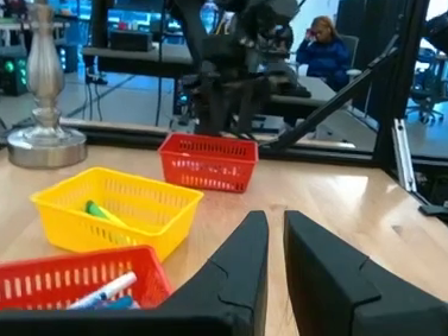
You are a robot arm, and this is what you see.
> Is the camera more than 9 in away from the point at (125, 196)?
Yes
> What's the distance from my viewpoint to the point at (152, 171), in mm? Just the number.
669
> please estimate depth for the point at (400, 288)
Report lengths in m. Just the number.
0.06
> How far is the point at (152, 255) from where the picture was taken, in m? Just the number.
0.34
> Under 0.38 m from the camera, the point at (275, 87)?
No
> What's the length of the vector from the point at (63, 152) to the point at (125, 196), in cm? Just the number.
22
